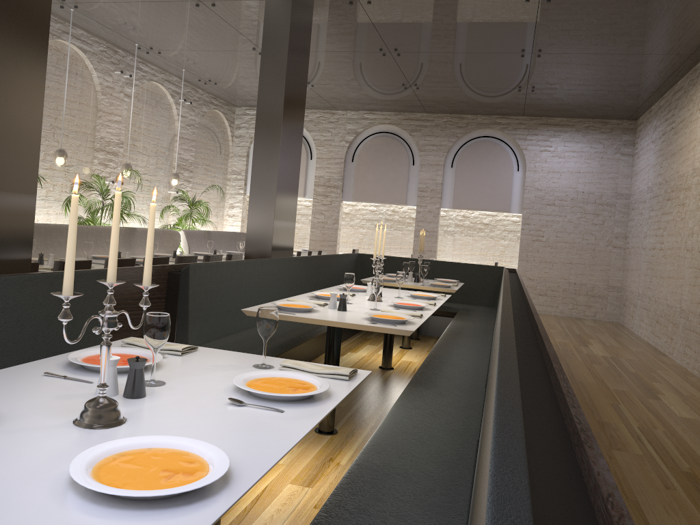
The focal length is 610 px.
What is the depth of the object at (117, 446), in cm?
127.5
